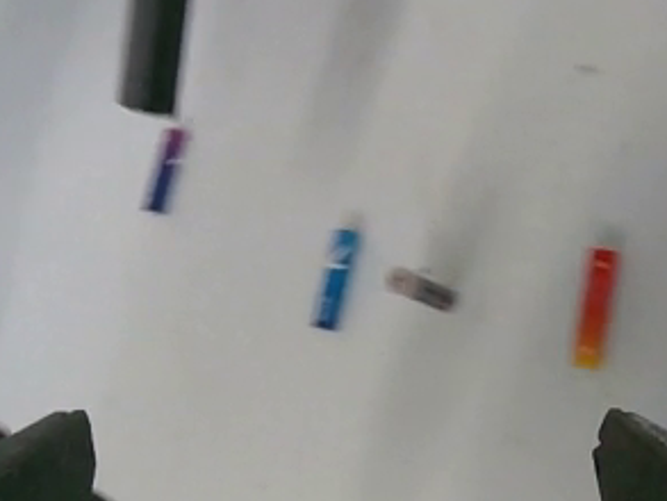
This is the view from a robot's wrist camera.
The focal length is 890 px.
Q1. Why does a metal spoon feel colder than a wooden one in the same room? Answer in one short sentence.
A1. Metal conducts heat away from your hand faster than wood does.

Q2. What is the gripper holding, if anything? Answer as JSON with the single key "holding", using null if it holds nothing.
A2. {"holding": null}

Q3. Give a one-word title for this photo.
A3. Scattered

Q4. Now find how far pixel (5, 105) is from the orange-red battery at (595, 306).
A4. The distance is about 15 inches.

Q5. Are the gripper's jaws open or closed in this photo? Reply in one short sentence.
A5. The gripper is open, with its two jaws wide apart.

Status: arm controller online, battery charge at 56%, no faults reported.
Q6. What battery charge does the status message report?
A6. 56% charge

